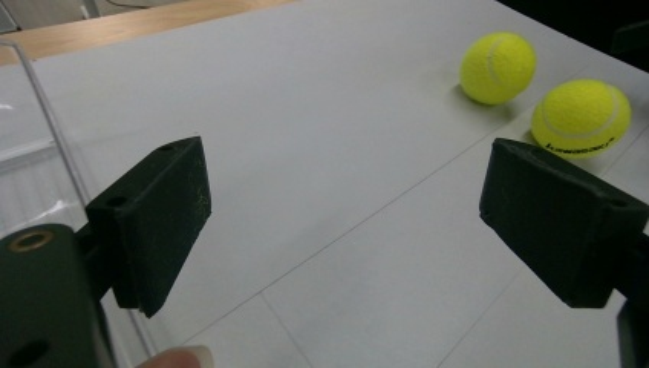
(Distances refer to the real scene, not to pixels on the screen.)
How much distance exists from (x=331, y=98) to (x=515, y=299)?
0.218m

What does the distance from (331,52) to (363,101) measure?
8.7 cm

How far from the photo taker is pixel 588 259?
6.8cm

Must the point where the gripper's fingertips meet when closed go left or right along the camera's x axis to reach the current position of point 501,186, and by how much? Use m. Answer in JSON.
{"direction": "right", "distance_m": 0.044}

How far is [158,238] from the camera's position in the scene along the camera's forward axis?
0.241 feet

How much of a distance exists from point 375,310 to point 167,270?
14.4 centimetres

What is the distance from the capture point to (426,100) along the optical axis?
1.088 ft

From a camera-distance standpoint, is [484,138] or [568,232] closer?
[568,232]

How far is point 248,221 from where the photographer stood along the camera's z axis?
219 mm

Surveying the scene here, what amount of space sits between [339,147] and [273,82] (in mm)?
103

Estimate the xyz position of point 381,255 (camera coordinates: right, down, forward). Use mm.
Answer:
(37, 46, 216)

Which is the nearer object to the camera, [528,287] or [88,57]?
[528,287]

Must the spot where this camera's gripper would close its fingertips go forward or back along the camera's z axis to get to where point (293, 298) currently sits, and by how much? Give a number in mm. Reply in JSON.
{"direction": "forward", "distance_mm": 83}

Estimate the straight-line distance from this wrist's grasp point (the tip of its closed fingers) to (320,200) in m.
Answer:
0.131

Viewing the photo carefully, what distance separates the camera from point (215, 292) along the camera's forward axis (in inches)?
7.38

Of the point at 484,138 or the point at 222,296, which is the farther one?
the point at 484,138

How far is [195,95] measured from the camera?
0.293 metres

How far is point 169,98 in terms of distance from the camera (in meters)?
0.288

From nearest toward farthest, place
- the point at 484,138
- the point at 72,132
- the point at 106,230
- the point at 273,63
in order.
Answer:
the point at 106,230, the point at 72,132, the point at 484,138, the point at 273,63

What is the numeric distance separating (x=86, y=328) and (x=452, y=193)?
0.821ft

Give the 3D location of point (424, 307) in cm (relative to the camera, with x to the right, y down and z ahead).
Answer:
(6.0, 7.3, 19.7)

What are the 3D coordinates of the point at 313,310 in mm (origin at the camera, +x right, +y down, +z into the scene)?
(-6, 72, 188)

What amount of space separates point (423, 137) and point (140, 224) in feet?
0.874

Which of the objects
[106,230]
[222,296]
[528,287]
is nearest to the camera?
[106,230]

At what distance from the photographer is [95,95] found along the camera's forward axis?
27.9 cm

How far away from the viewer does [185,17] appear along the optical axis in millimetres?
421

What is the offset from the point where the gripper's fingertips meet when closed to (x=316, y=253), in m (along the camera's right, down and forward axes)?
(-0.010, 0.049, 0.103)
